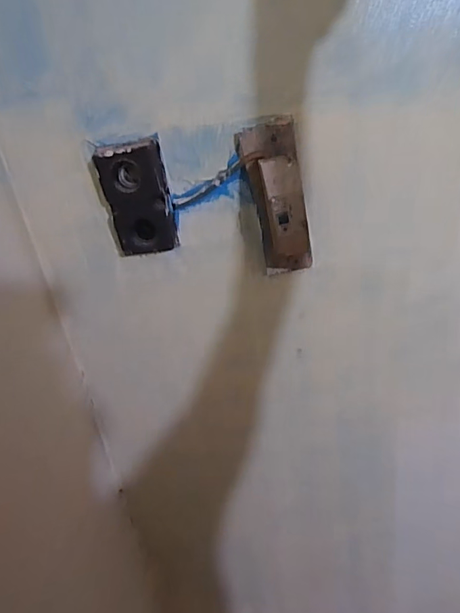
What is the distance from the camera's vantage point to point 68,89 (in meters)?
0.510

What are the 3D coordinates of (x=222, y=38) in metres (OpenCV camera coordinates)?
(-0.008, -0.303, 0.479)

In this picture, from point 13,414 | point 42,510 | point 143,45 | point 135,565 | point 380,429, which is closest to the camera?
point 143,45

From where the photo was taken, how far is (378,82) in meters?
0.496

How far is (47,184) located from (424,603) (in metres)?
1.026

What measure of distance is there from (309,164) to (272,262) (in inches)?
5.29

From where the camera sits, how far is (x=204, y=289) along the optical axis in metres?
0.609

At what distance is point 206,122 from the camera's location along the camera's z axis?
52.0cm

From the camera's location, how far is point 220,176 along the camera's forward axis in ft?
1.769

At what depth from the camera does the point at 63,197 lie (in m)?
0.568

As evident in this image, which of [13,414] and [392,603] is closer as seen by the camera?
[13,414]

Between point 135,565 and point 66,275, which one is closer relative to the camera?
point 66,275

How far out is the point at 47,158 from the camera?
54.6 centimetres

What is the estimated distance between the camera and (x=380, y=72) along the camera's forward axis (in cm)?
48.9

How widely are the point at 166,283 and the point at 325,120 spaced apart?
30.0 centimetres

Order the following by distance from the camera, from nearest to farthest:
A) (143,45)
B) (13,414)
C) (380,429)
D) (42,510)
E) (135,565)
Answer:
(143,45) < (13,414) < (42,510) < (380,429) < (135,565)

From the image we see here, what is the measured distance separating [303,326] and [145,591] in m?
0.635

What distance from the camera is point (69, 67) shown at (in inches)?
19.65

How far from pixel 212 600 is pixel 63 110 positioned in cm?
96.1

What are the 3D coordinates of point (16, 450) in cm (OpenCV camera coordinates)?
(-27.2, 18.4, 54.0)

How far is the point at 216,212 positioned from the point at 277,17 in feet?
0.749

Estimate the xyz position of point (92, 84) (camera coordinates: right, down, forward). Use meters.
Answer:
(-0.165, -0.266, 0.506)
